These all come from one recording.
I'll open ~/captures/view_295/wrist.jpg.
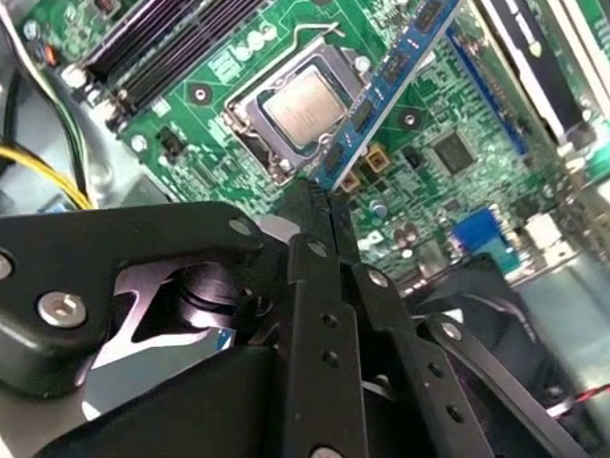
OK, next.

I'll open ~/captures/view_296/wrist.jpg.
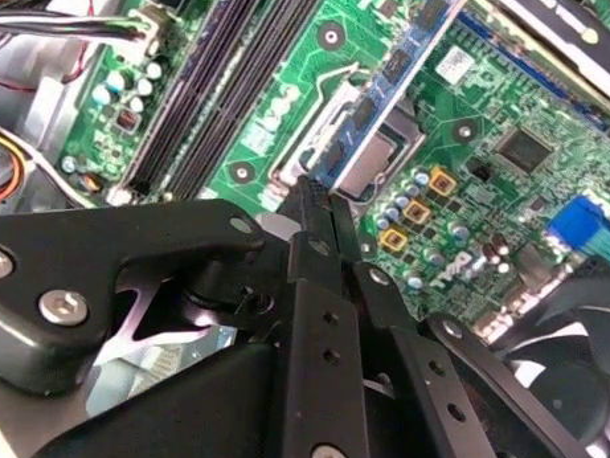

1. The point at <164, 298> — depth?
I'd say 11.0 cm.
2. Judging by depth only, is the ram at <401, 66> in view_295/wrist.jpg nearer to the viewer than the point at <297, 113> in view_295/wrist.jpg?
yes
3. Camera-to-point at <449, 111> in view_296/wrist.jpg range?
Somewhere near 24.3 cm.
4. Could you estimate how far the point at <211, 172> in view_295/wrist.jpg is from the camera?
Maybe 28.4 cm.
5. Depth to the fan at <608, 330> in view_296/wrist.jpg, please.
It's 20.3 cm away.
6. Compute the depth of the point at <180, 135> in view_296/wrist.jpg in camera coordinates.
It's about 24.1 cm away.
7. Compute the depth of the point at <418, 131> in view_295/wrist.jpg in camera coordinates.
Close to 27.3 cm.
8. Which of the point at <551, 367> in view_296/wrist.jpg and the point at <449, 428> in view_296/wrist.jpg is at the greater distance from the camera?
the point at <551, 367> in view_296/wrist.jpg
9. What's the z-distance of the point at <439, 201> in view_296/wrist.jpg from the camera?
It's 26.4 cm away.
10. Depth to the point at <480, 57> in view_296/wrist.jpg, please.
23.2 cm, roughly.
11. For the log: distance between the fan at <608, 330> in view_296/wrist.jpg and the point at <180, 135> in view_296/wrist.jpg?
Best guess: 19.5 cm.
